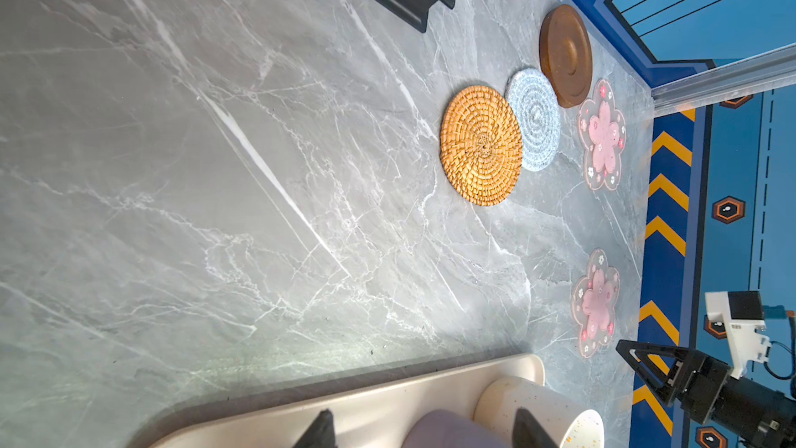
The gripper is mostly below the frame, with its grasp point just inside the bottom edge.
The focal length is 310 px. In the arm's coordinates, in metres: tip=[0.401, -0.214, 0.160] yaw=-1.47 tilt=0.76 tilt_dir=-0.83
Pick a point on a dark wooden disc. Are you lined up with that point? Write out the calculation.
Dark wooden disc: pixel (565, 44)
Where the gripper would land, going straight down: (291, 326)
Offset right in the image ~ 0.323 m
Offset up in the image ~ 0.281 m
Image right, in the arm's axes = (cos(yaw), sin(yaw)) = (cos(-1.47), sin(-1.47)) = (0.101, -0.995)
Image up, in the arm's axes = (-sin(yaw), cos(yaw)) = (0.995, 0.101)
Move = offset right * image right + offset up * image up = 0.323 * (0.101, -0.995) + 0.281 * (0.995, 0.101) = (0.312, -0.293) m
New position = tip + move = (0.401, -0.214) + (0.312, -0.293) = (0.713, -0.507) m
Distance to move = sqrt(0.312**2 + (-0.293)**2) = 0.428 m
Lined up (within 0.02 m)? 0.428 >= 0.02, so no
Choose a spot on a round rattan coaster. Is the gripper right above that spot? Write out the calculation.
Round rattan coaster: pixel (479, 122)
Where the gripper would land, going straight down: (291, 326)
Offset right in the image ~ 0.171 m
Offset up in the image ~ 0.161 m
Image right, in the arm's axes = (cos(yaw), sin(yaw)) = (cos(-1.47), sin(-1.47)) = (0.101, -0.995)
Image up, in the arm's axes = (-sin(yaw), cos(yaw)) = (0.995, 0.101)
Move = offset right * image right + offset up * image up = 0.171 * (0.101, -0.995) + 0.161 * (0.995, 0.101) = (0.177, -0.154) m
New position = tip + move = (0.401, -0.214) + (0.177, -0.154) = (0.578, -0.368) m
Distance to move = sqrt(0.177**2 + (-0.154)**2) = 0.235 m
Lined up (within 0.02 m)? 0.235 >= 0.02, so no
